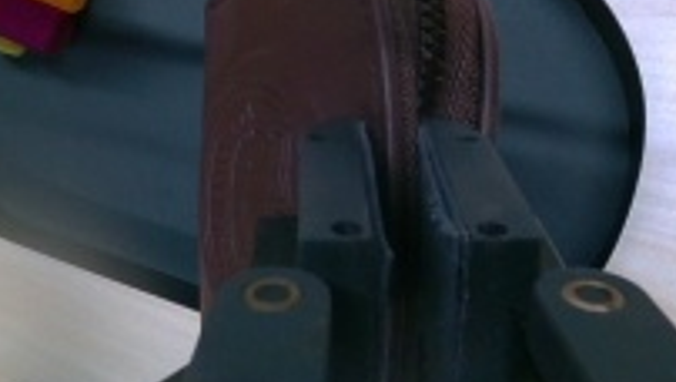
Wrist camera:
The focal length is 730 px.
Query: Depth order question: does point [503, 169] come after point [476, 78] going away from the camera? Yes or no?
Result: No.
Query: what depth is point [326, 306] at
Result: 2.8 inches.
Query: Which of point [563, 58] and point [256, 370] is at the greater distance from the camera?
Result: Point [563, 58].
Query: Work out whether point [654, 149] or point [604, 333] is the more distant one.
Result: Point [654, 149].
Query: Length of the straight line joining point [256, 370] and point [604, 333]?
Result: 1.2 inches.
